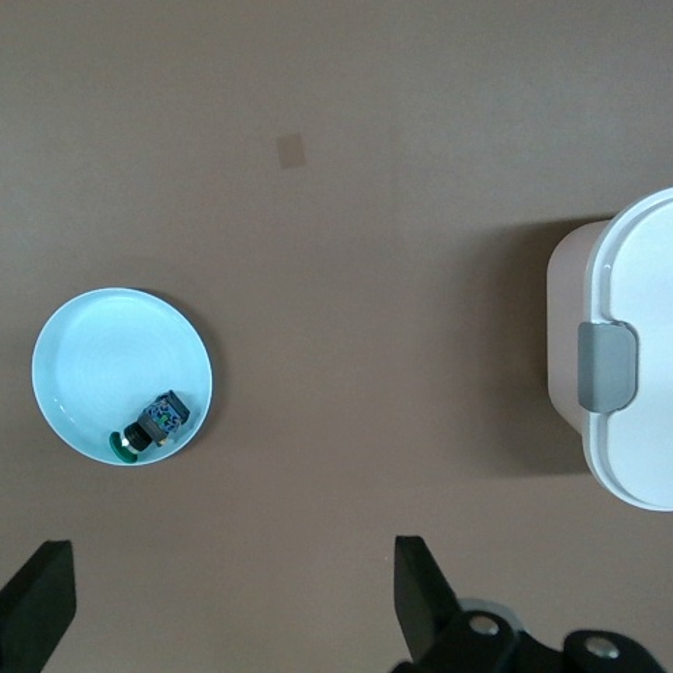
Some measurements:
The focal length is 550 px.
horizontal and vertical gripper correction for the light blue plate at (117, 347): 15.0 cm left and 2.3 cm up.
the light blue plate axial distance ahead of gripper: 39.8 cm.
